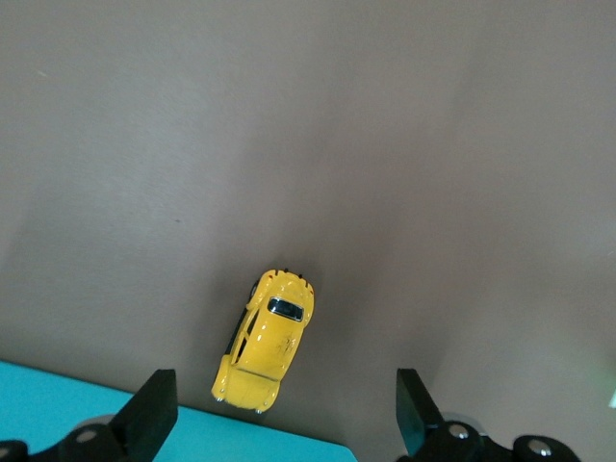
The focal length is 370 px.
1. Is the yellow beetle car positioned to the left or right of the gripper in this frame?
Left.
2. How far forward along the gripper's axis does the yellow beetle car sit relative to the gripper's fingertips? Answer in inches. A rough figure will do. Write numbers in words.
Three inches.
